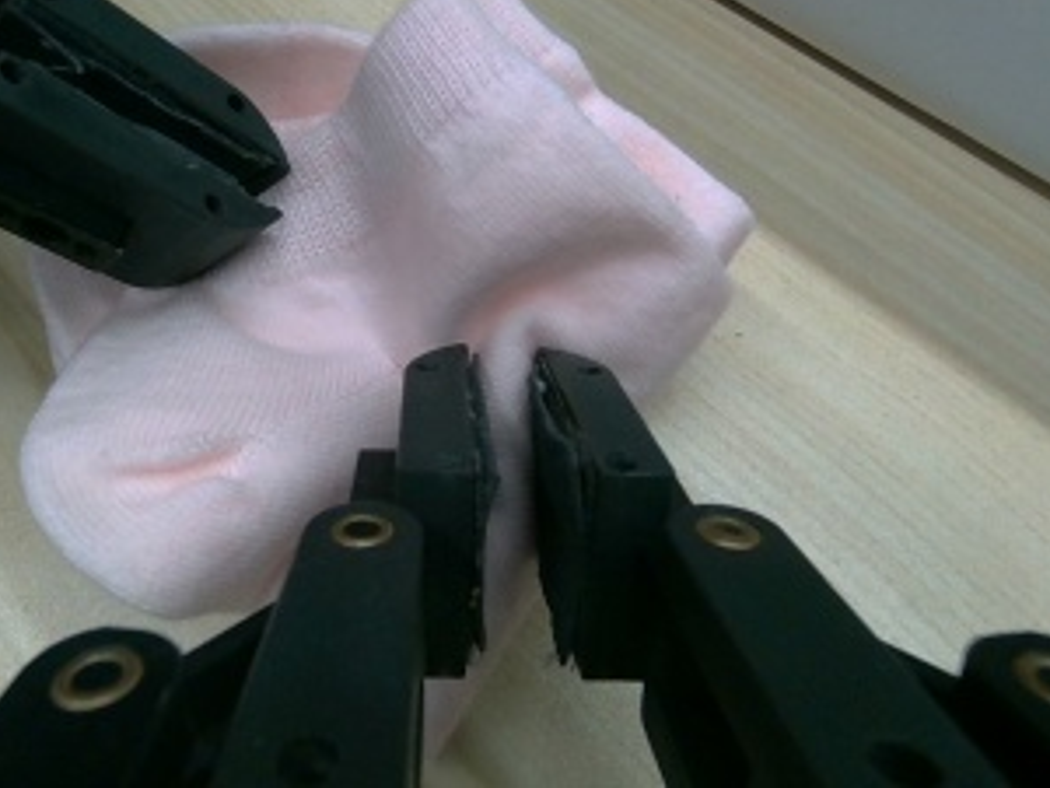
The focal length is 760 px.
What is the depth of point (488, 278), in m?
0.088
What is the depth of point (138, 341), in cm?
10.4
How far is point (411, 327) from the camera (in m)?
0.097
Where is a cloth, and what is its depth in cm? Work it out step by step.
Position in the image: (505, 225)
Opposite edges: (162, 610), (546, 29)
Apparent size = √((546 - 162)² + (610 - 29)²) = 696 px
True size ≈ 8.3 cm
Depth = focal length × true size / apparent size = 760 × 8.3 / 696 = 9.1 cm
